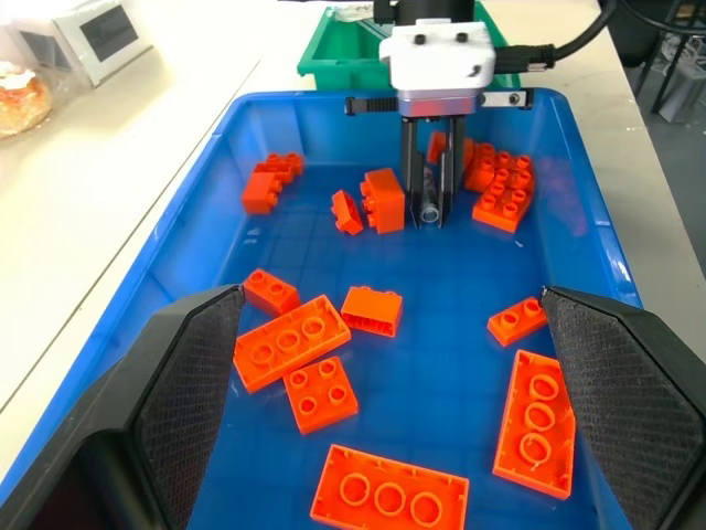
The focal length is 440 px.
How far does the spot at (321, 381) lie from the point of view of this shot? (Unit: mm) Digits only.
216
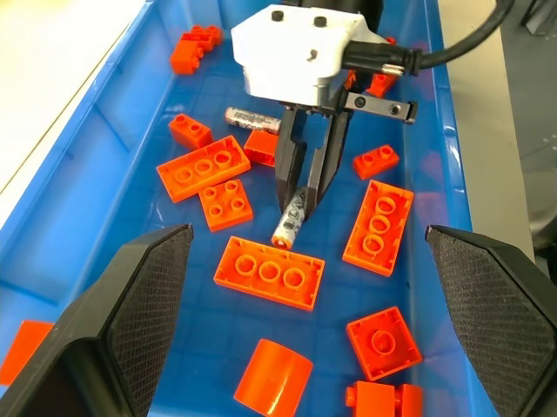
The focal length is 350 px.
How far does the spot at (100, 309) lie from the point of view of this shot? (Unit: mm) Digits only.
60
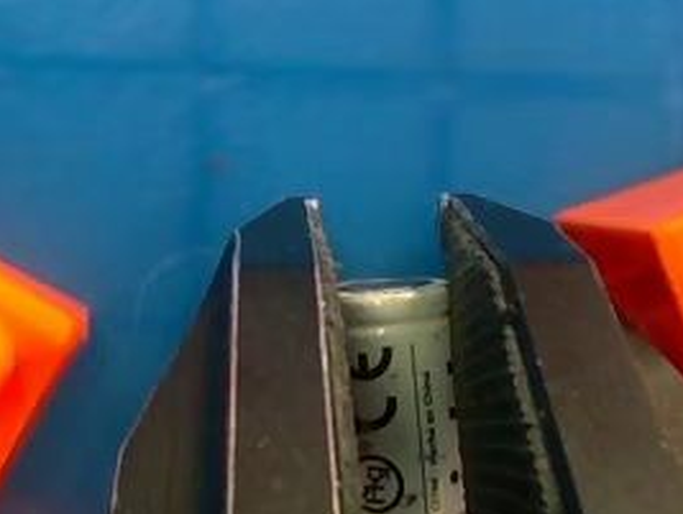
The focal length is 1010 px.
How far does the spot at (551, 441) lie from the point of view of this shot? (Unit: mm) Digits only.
69
